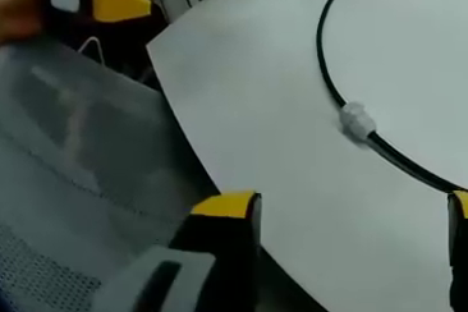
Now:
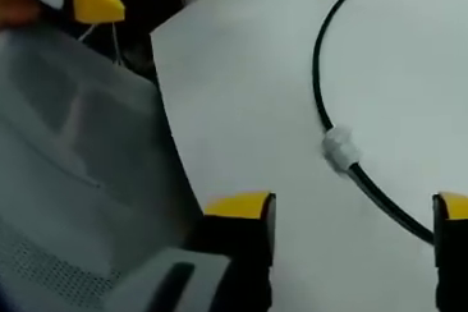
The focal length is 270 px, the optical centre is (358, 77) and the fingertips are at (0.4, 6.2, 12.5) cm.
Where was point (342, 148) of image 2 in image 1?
[358, 120]
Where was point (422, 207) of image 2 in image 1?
[439, 164]
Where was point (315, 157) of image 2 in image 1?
[332, 133]
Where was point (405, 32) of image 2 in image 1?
[398, 17]
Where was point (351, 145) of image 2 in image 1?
[366, 116]
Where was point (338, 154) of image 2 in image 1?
[355, 125]
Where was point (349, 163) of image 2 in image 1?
[367, 133]
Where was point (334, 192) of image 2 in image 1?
[353, 160]
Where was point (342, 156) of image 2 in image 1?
[359, 127]
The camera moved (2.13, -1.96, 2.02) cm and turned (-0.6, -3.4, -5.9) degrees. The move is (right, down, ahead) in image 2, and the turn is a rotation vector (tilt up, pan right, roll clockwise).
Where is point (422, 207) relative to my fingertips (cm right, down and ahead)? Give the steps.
In image 1: (439, 164)
Lens distortion: too large to triangulate
Depth ≈ 17.0 cm
Right of the camera ≈ 4.5 cm
Down from the camera ≈ 9.1 cm
From the fingertips = (right, down, depth) − fingertips = (4.5, 9.1, 17.0) − (0.4, 6.2, 12.5) = (4.1, 2.9, 4.5) cm
Would closing now pinch that exact spot? no
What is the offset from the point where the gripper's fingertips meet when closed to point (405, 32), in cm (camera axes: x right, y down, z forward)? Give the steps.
In image 1: (398, 17)
Lens distortion: small
Corrected for the turn = (398, 17) rotated by (0.6, 3.4, 5.9) degrees = (421, 19)
Parallax in x = 421 − 405 = 16 px
Pixels from centre = 421 − 358 = 63 px
Depth = (focal length × move right − pixels from centre × move ahead) / parallax = (270 × 2.13 − 63 × 2.02) / 16 = (575.1 − 127.26) / 16 = 447.84 / 16 = 28.0 cm
Right of the camera ≈ 5.1 cm
Down from the camera ≈ -4.8 cm
From the fingertips = (right, down, depth) − fingertips = (5.1, -4.8, 28.0) − (0.4, 6.2, 12.5) = (4.7, -11.0, 15.5) cm
Would closing now pinch that exact spot? no
